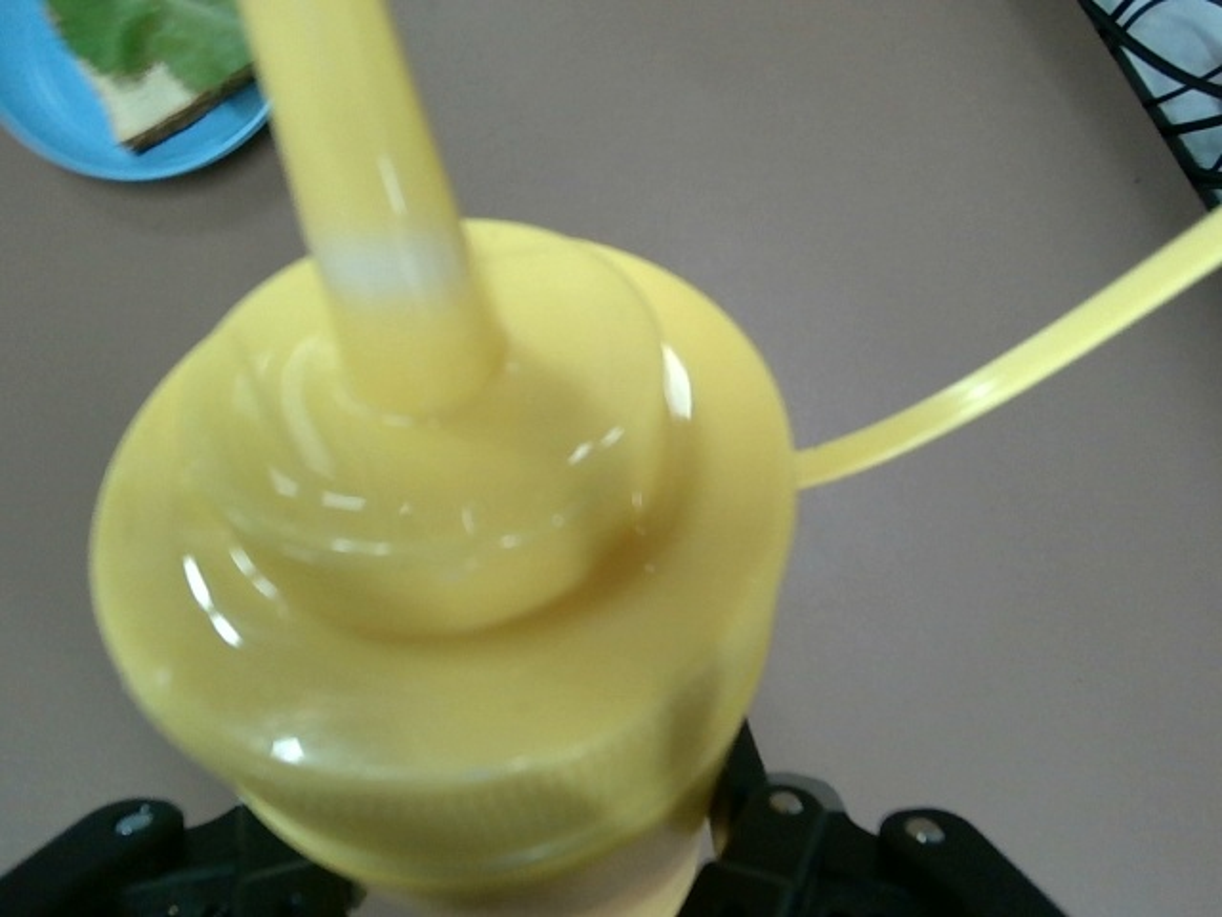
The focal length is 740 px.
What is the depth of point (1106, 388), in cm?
40.6
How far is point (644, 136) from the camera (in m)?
0.42
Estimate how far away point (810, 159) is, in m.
0.41
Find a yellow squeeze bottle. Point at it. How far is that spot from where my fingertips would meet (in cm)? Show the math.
Where the fingertips would meet: pixel (567, 730), depth ≈ 16.4 cm
Yellow squeeze bottle: pixel (443, 526), depth ≈ 8.5 cm
Ahead = object depth - fingertip depth = 8.5 - 16.4 = -7.9 cm
Right of the fingertips ≈ -0.9 cm
Down from the fingertips ≈ -5.2 cm
Distance = √(ahead² + right² + down²) = √((-7.9)² + (-0.9)² + (-5.2)²) = 9.5 cm
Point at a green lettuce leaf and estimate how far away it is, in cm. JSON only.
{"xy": [121, 37], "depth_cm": 39.9}
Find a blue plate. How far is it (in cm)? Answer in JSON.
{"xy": [52, 113], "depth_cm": 42.4}
